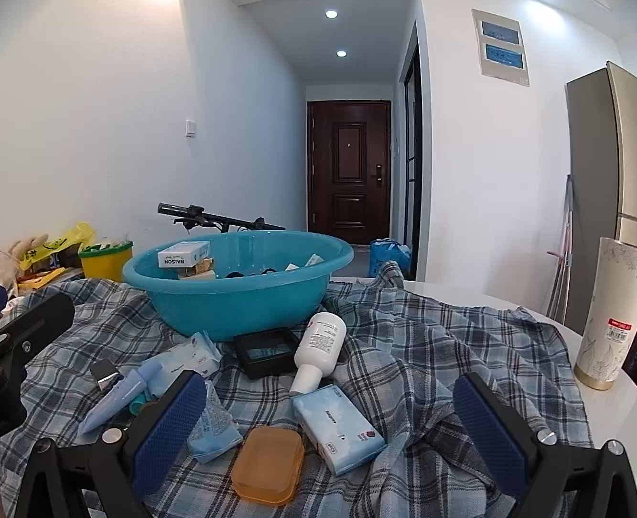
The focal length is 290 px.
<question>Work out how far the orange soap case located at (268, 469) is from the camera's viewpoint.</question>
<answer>Approximately 15.0 centimetres.</answer>
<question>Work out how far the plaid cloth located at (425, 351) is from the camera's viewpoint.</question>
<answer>Approximately 29.6 centimetres.</answer>
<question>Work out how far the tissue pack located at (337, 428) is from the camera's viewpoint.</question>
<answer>Approximately 18.2 centimetres.</answer>
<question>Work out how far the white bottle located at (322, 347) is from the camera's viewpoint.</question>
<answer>Approximately 25.9 centimetres.</answer>
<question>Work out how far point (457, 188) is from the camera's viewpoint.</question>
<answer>Approximately 144.6 centimetres.</answer>
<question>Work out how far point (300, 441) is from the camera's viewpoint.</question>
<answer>Approximately 17.7 centimetres.</answer>
